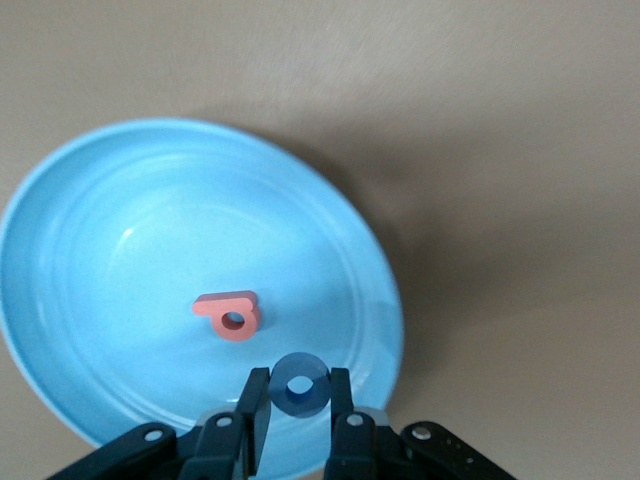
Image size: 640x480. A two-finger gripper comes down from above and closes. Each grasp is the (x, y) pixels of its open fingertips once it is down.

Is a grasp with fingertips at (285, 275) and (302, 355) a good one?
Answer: No

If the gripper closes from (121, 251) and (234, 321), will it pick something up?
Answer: No

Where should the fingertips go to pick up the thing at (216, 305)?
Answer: [[218, 274], [237, 353]]

